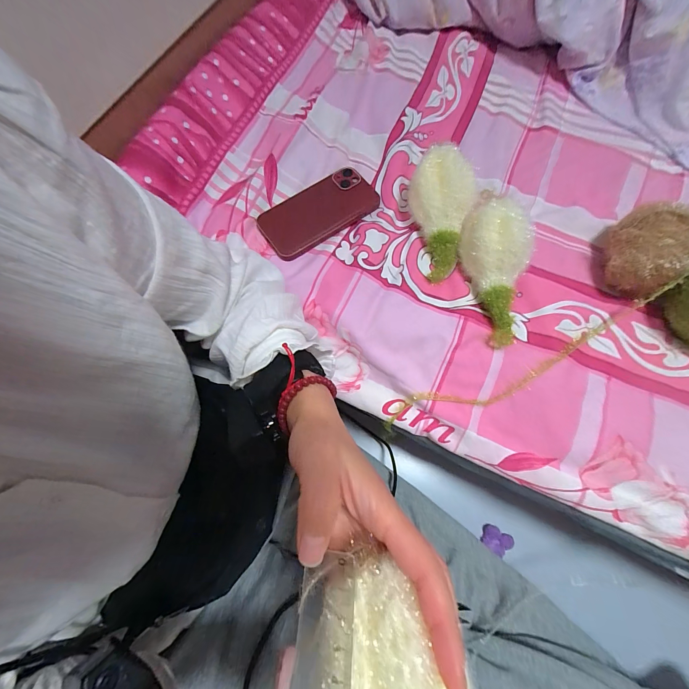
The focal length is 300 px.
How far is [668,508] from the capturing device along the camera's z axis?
0.297m

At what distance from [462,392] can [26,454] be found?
1.112 feet

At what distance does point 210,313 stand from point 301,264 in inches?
4.93

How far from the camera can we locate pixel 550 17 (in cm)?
41.4

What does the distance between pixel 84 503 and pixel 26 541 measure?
29 millimetres

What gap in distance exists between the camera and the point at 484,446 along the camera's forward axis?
316mm

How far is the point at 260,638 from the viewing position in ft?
1.072

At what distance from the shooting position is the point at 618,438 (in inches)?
12.11

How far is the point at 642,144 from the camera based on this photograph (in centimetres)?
41.6

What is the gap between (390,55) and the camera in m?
0.460

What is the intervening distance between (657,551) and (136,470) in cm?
49.2

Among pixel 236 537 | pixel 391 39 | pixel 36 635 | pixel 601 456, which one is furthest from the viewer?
pixel 391 39

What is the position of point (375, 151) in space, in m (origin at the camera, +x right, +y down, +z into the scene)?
(0.041, -0.250, 0.392)

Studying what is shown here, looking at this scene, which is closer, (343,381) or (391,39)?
(343,381)

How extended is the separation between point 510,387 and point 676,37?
510mm

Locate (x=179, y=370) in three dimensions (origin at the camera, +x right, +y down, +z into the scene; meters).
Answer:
(-0.132, 0.021, 0.240)

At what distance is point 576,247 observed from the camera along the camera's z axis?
1.208 feet

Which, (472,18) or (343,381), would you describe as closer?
(343,381)

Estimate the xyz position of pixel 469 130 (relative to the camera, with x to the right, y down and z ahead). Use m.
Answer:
(0.176, -0.302, 0.427)

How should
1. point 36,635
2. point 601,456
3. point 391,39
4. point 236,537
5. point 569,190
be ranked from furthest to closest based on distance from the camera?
1. point 391,39
2. point 569,190
3. point 236,537
4. point 601,456
5. point 36,635

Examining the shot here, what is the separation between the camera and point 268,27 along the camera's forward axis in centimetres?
40.4

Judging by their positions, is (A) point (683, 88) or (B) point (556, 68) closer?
(A) point (683, 88)

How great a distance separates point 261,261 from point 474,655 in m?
0.489
